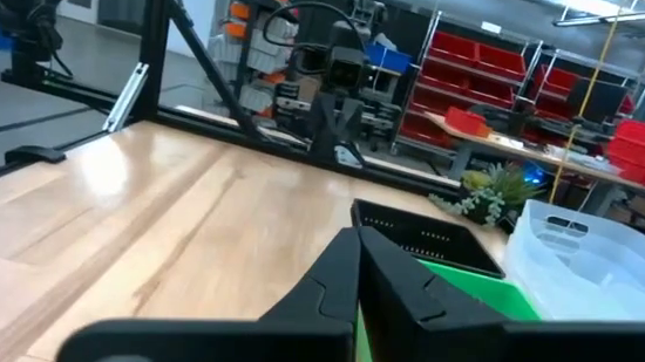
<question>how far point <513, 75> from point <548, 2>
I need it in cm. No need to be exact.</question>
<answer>101 centimetres.</answer>
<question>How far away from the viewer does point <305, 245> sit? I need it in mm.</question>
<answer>466 millimetres.</answer>
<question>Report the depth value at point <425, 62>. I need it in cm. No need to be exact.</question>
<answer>409 centimetres.</answer>
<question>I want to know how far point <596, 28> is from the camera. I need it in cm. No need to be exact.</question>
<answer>414 centimetres.</answer>
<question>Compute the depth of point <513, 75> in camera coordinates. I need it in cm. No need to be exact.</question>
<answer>394 centimetres.</answer>
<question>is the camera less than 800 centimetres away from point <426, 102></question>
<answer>Yep.</answer>
